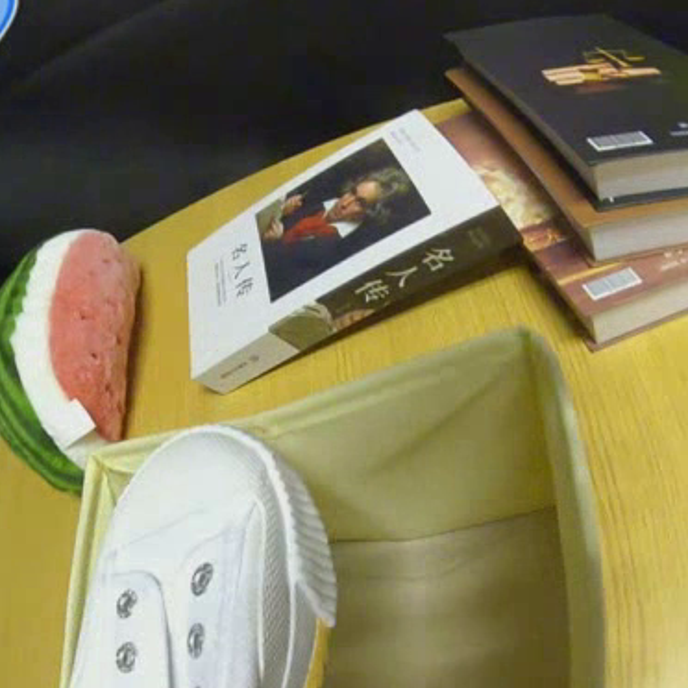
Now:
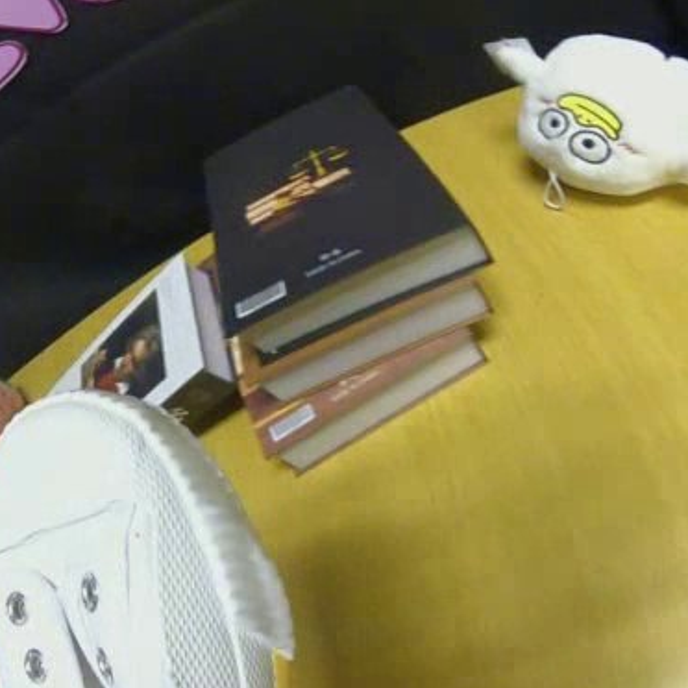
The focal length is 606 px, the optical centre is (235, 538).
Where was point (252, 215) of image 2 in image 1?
[555, 78]
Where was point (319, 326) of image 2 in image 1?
[665, 188]
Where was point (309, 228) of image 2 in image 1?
[638, 97]
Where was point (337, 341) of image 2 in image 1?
[676, 208]
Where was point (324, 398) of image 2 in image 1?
[649, 266]
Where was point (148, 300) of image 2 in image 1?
[366, 151]
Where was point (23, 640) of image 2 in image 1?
moved
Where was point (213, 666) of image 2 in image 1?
moved
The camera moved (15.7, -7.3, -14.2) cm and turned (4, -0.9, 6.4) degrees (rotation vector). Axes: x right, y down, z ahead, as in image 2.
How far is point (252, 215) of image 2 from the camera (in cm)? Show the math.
In image 1: (555, 78)
Lens distortion: too large to triangulate
Estimated depth ~ 39.6 cm
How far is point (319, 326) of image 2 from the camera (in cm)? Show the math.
In image 1: (665, 188)
Lens distortion: too large to triangulate
Estimated depth ~ 35.6 cm
